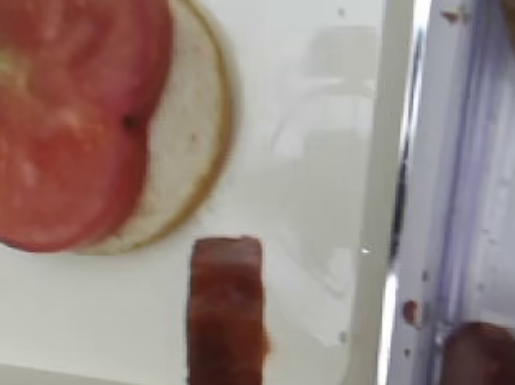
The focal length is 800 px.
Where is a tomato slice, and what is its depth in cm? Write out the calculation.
Location: (48, 177)
Opposite edges: (18, 248), (51, 106)
Apparent size = sqrt((51 - 18)^2 + (248 - 106)^2) = 146 px
Actual size: about 4.2 cm
Distance = focal length * actual size / apparent size = 800 * 4.2 / 146 = 23.0 cm
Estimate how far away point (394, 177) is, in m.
0.222
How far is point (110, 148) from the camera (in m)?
0.218
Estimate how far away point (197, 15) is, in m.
0.219
